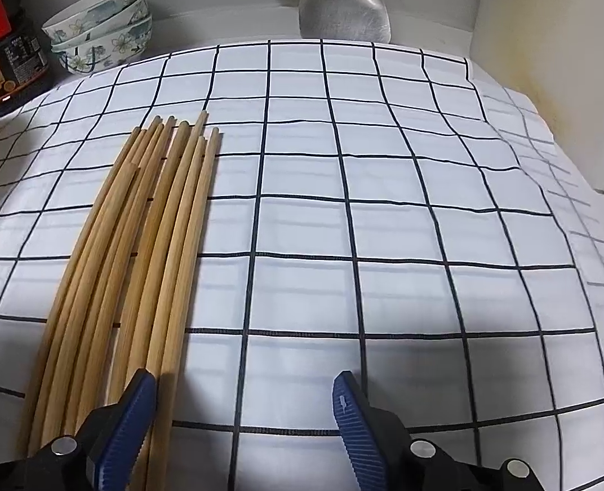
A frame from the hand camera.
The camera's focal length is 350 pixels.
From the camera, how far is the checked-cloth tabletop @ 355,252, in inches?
6.4 in

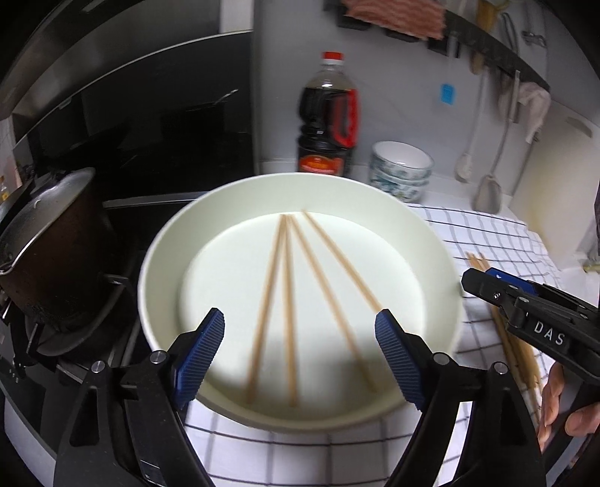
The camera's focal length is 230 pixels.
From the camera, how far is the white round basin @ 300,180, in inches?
11.8 in

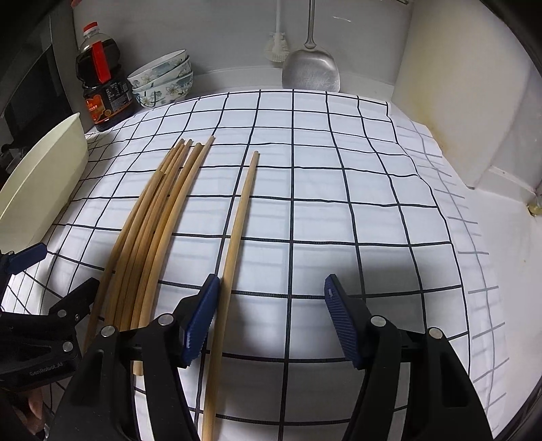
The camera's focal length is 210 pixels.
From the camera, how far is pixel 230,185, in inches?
6.8 in

